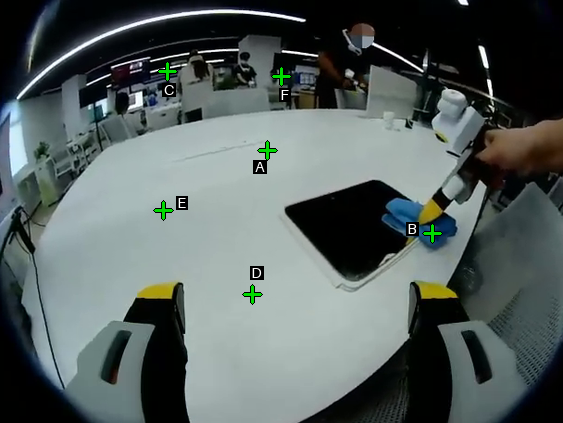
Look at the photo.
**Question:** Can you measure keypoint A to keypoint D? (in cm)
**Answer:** 44.4 cm.

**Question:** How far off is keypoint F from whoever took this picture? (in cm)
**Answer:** 352.2 cm.

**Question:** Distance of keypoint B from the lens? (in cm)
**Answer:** 21.9 cm.

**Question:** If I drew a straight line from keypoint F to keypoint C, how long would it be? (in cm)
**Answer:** 305.1 cm.

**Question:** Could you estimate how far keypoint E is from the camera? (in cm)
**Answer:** 32.1 cm.

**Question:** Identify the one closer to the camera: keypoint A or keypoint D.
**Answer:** Keypoint D.

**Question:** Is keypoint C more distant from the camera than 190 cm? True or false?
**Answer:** True.

